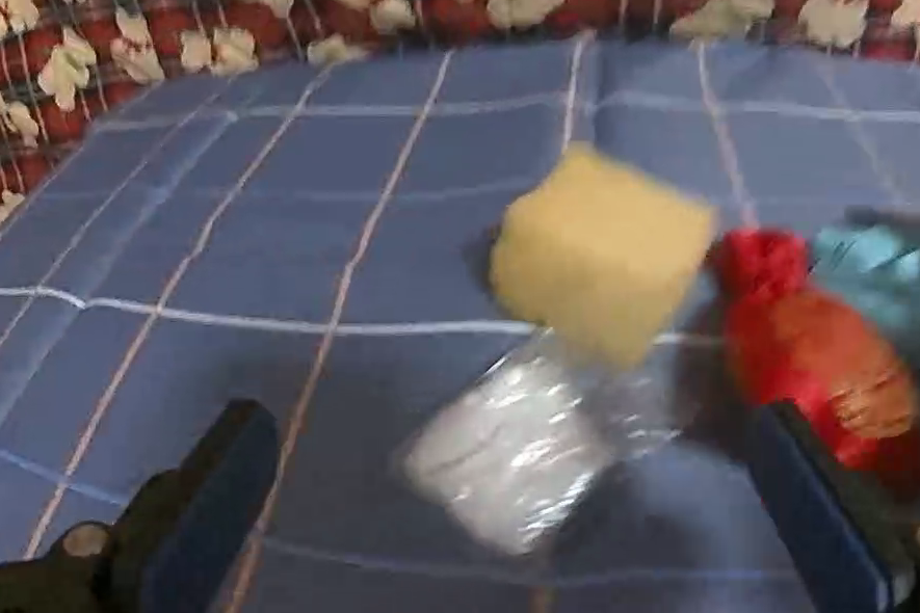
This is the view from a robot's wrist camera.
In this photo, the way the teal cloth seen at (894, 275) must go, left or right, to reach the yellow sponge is left.
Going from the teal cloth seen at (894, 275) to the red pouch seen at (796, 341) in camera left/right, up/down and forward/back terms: 6 centimeters left, 1 centimeter down and 4 centimeters back.
